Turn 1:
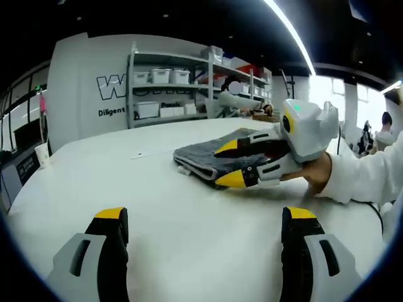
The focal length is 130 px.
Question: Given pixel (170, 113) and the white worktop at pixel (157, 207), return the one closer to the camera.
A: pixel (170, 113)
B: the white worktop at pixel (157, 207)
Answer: B

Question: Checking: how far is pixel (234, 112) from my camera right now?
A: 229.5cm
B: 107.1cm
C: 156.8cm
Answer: C

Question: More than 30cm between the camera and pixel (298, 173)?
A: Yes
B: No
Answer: B

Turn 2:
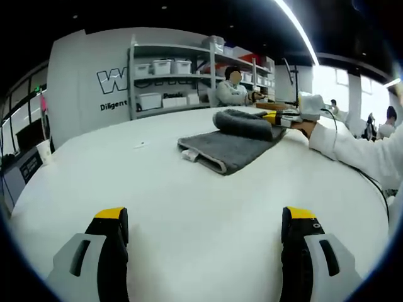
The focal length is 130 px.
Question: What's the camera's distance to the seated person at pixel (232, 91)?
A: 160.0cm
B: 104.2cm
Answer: A

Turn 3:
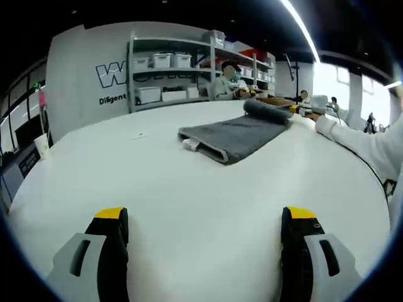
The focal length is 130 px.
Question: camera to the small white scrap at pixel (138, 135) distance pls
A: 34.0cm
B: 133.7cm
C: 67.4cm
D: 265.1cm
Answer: A

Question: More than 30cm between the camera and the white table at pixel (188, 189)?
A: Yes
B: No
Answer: B

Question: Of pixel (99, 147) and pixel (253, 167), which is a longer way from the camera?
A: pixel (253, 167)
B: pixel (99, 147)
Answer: B

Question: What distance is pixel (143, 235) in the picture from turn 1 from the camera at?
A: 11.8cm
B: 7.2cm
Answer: A

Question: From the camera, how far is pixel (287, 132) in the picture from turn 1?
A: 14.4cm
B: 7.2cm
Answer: A

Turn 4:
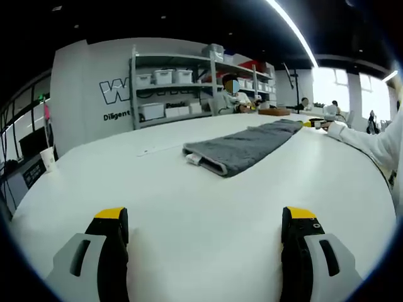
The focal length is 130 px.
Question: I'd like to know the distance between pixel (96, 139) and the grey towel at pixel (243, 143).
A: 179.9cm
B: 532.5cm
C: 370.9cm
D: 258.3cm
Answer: D

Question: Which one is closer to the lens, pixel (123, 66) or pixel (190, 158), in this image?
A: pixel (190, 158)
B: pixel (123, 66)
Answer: A

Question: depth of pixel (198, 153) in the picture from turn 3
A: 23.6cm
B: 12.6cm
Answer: A

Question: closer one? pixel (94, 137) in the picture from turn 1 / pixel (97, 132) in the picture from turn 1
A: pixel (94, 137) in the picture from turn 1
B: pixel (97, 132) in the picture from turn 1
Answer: A

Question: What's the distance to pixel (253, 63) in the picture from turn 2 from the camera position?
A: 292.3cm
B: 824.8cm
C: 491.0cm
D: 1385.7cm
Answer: A

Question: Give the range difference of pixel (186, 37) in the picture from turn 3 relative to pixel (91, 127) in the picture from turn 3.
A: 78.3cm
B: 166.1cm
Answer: B

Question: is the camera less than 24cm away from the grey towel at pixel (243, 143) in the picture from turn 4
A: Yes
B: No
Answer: B

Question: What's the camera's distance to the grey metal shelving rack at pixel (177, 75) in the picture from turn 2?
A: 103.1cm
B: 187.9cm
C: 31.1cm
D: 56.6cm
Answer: B

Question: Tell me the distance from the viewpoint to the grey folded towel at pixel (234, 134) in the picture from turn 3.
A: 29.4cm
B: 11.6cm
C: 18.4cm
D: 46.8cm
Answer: A

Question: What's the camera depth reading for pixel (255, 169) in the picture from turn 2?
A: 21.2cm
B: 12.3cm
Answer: A

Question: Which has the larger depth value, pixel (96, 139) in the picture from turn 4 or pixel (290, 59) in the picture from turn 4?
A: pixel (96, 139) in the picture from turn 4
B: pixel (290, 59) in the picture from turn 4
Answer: B

